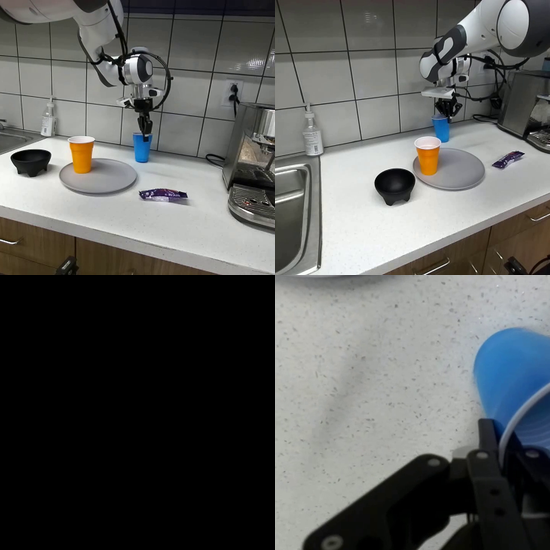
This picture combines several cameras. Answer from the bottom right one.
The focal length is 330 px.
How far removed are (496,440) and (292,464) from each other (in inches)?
9.30

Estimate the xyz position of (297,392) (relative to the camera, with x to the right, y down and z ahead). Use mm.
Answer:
(-96, -17, 282)

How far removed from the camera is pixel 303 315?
24.9 centimetres

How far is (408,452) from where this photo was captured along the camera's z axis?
0.303 m

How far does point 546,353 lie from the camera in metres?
0.160

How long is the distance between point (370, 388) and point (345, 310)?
2.51 inches

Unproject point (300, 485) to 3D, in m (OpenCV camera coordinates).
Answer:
(-0.109, 0.071, 0.335)

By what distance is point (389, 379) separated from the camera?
268mm

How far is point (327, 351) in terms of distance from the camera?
0.261 m

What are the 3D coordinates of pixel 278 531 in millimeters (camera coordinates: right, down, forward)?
(-144, 129, 372)

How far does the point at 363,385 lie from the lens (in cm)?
27.3

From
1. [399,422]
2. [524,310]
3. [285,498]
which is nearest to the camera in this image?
[524,310]

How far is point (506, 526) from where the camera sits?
0.081 meters

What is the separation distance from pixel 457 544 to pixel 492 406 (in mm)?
100

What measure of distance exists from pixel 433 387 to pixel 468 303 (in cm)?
7.1

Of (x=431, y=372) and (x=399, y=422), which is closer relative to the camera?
(x=431, y=372)

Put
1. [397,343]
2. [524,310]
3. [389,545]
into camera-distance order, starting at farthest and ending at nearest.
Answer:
[397,343], [524,310], [389,545]

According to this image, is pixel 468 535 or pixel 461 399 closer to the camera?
pixel 468 535

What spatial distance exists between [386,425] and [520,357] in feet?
0.484

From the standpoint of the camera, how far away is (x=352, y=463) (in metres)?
0.315

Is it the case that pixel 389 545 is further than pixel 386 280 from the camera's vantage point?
No

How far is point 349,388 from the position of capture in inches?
10.85

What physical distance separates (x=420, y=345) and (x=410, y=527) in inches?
6.65
